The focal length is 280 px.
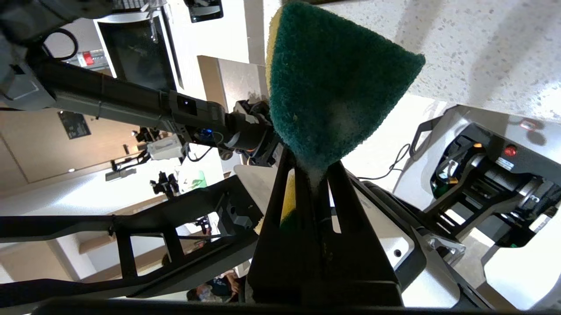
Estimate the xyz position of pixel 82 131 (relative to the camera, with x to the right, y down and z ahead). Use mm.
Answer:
(-2134, -290, 2991)

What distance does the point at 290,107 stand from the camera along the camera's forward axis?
94 mm

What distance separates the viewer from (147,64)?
1340mm

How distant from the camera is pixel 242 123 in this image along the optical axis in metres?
0.643

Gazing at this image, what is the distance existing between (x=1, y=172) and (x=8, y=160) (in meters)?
0.137

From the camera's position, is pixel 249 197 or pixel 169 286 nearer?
pixel 169 286

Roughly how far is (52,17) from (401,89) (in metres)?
0.427

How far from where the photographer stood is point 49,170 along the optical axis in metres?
2.981

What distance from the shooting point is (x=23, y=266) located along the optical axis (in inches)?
113.79

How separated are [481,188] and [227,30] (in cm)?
90.6

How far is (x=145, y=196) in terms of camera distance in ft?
10.747

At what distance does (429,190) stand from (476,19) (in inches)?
37.62

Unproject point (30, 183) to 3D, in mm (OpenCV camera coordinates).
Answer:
(-2660, 268, 2946)

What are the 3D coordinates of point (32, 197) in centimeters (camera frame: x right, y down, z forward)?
(-256.6, 40.6, 287.2)

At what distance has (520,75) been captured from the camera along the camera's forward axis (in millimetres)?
219

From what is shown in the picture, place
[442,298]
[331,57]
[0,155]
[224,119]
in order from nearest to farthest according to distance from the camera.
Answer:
[331,57] → [442,298] → [224,119] → [0,155]

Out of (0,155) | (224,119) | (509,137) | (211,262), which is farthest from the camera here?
(0,155)

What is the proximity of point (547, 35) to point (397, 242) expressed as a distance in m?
0.306

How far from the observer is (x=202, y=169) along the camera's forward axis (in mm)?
1665

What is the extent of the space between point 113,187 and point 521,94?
354.0 cm

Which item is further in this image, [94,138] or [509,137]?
[94,138]

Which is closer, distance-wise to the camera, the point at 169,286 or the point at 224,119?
the point at 169,286

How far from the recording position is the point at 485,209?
834mm
